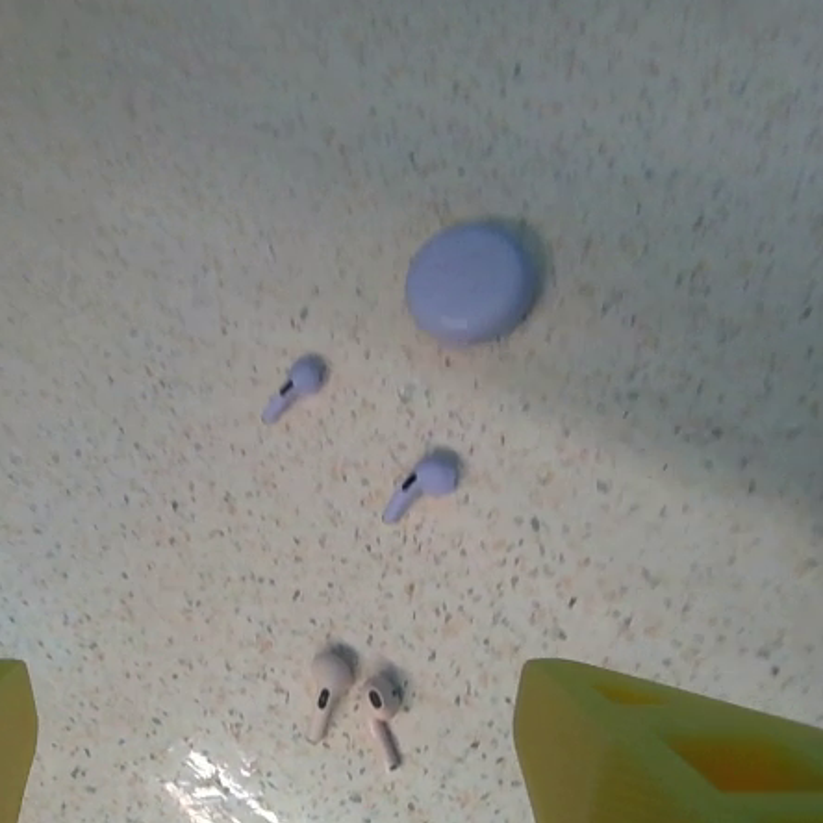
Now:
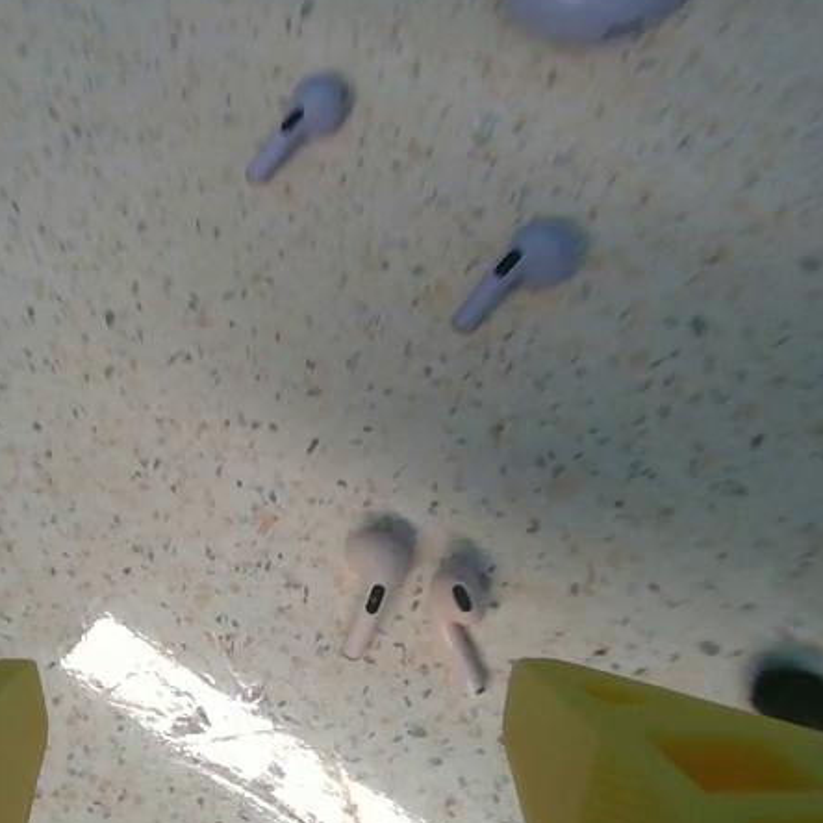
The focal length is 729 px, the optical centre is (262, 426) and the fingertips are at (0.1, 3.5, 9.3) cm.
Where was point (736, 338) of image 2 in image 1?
[559, 532]
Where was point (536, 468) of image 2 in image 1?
[434, 615]
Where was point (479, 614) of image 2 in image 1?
[390, 712]
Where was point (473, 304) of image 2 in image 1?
[394, 505]
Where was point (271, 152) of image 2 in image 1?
[278, 403]
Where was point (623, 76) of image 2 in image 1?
[490, 364]
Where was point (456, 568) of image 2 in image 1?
[378, 680]
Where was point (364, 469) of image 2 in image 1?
[327, 612]
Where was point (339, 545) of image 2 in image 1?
[309, 663]
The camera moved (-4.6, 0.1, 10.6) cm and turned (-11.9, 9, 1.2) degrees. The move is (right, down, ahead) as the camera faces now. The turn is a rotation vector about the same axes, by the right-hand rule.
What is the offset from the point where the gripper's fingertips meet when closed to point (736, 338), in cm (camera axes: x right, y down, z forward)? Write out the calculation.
Same point in image 1: (559, 532)
Lens distortion: small
Corrected for the turn = (559, 532) rotated by (11.9, -9, -1.2) degrees = (431, 373)
Disparity in x = 431 - 736 = -305 px
Pixels from centre = 431 - 262 = 169 px
Depth = (focal length · move right - pixels from centre · move ahead) / disparity = (729 · (-4.6) - 169 · 10.6) / (-305) = (-3353.4 - 1791.4) / (-305) = -5144.8 / (-305) = 16.9 cm
Right of the camera ≈ 11.2 cm
Down from the camera ≈ -2.1 cm
From the fingertips = (right, down, depth) - fingertips = (11.2, -2.1, 16.9) - (0.1, 3.5, 9.3) = (11.1, -5.6, 7.6) cm
Between the fingers? no
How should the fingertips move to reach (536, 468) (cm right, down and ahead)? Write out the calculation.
Same point in image 1: (434, 615)
Lens distortion: small
Corrected for the turn = (434, 615) rotated by (11.9, -9, -1.2) degrees = (315, 454)
Disparity in x = 315 - 536 = -221 px
Pixels from centre = 315 - 262 = 53 px
Depth = (focal length · move right - pixels from centre · move ahead) / disparity = (729 · (-4.6) - 53 · 10.6) / (-221) = (-3353.4 - 561.8) / (-221) = -3915.2 / (-221) = 17.7 cm
Right of the camera = (x - centre x) · depth / focal length = (536 - 262) · 17.7 / 729 = 6.7 cm
Down from the camera = (y - centre y) · depth / focal length = (468 - 426) · 17.7 / 729 = 1.0 cm
From the fingertips = (right, down, depth) - fingertips = (6.7, 1.0, 17.7) - (0.1, 3.5, 9.3) = (6.6, -2.5, 8.4) cm
Between the fingers? no
